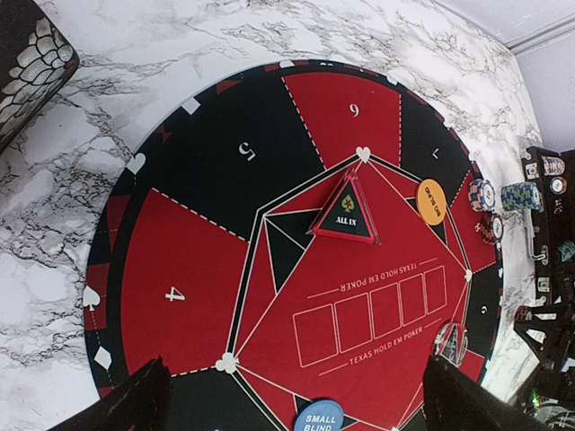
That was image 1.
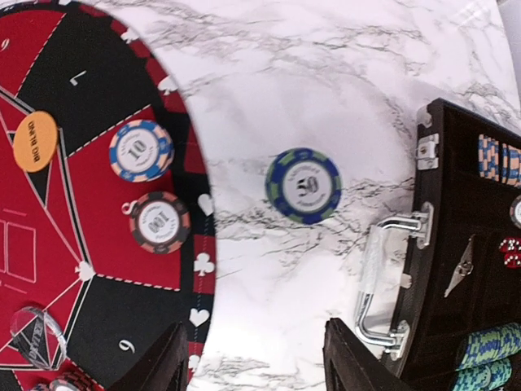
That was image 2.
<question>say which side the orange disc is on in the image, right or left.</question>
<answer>Left</answer>
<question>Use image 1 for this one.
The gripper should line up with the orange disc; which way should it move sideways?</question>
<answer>Right</answer>
